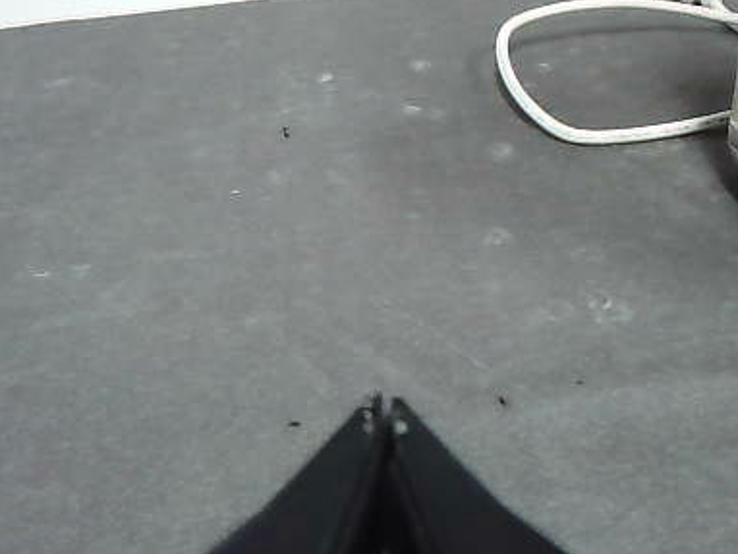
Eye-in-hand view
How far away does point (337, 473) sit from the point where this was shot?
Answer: 0.105m.
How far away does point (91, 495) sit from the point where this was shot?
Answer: 0.293m.
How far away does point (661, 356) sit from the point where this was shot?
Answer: 0.320m.
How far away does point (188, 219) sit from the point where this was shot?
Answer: 0.439m.
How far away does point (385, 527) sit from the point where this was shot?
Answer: 0.118m.
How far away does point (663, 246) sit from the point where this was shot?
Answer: 0.379m.
